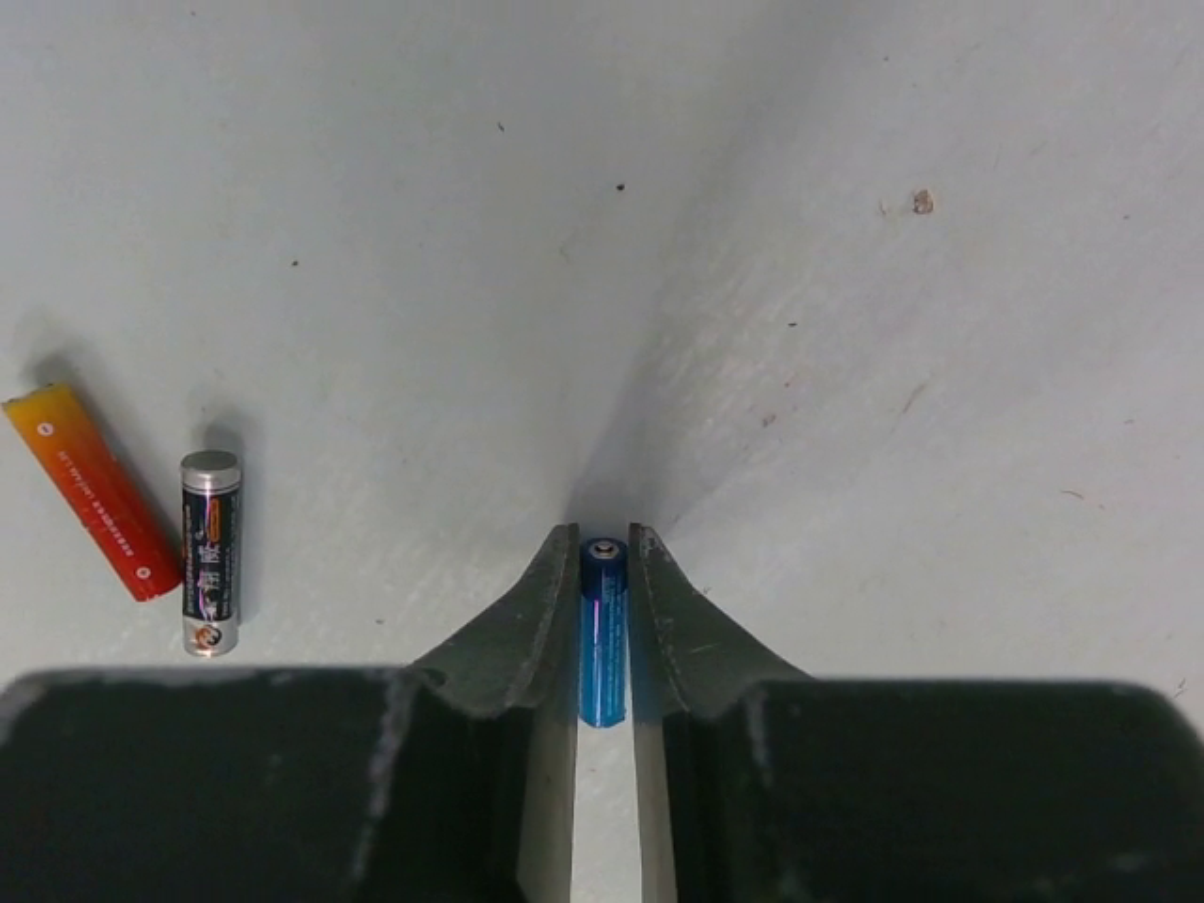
From the camera's view, would pushing the red-orange battery seen at <51, 422> on its right side make it slide toward the blue battery seen at <604, 555>?

no

In a horizontally flipped copy of this photo, which side would the blue battery seen at <604, 555> be on compared with the red-orange battery seen at <51, 422>, right or left?

left

